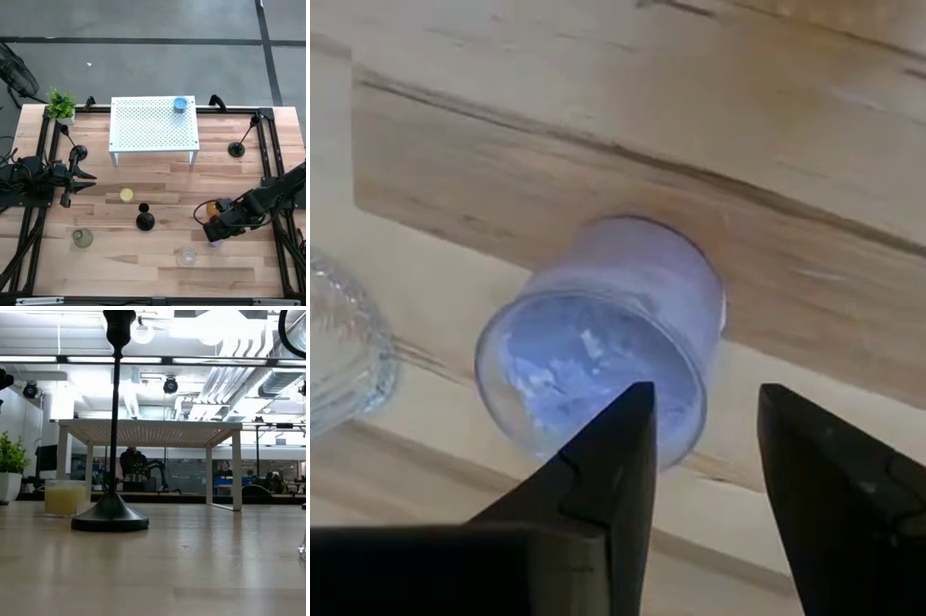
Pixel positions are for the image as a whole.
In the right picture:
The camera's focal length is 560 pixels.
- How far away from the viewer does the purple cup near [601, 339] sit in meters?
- About 0.13 metres.
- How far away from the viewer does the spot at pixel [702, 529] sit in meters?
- About 0.20 metres.
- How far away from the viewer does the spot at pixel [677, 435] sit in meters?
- About 0.13 metres.
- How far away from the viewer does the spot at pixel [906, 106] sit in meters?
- About 0.12 metres.
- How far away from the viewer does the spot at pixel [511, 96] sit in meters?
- About 0.14 metres.
